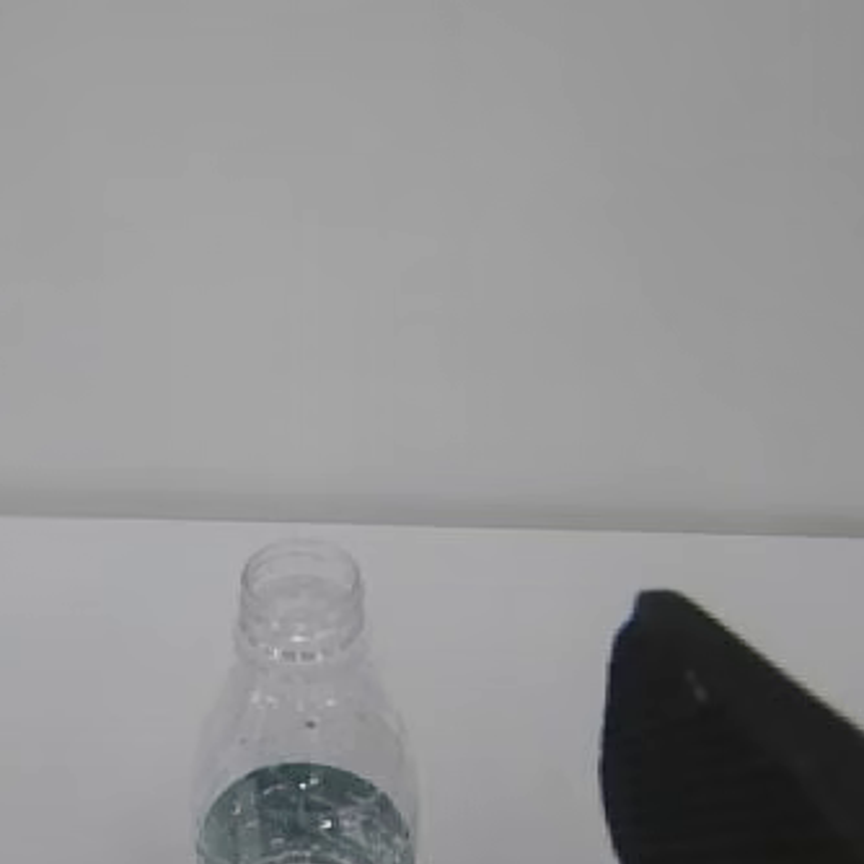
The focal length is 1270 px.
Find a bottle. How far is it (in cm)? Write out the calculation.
Location: (306, 787)
Edges: (197, 790), (415, 790)
Size in pixels = 415 - 197 = 218 px
Actual size ≈ 5.4 cm
Distance = focal length · actual size / size in pixels = 1270 · 5.4 / 218 = 31.5 cm
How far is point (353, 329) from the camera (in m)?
0.552
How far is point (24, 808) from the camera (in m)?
0.450
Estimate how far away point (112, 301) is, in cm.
55.0
